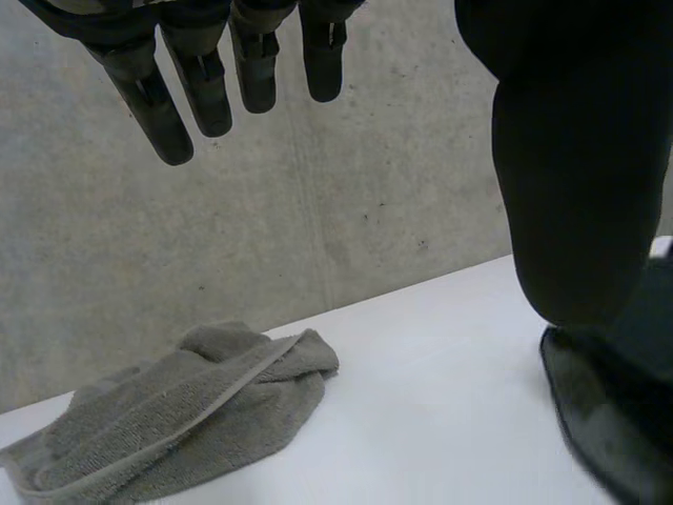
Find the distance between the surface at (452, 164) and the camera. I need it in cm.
82.0 cm.
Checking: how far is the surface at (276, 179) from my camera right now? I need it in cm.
68.9 cm.
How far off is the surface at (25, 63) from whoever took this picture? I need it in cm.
54.2 cm.
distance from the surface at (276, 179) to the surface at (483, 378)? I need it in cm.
44.3 cm.
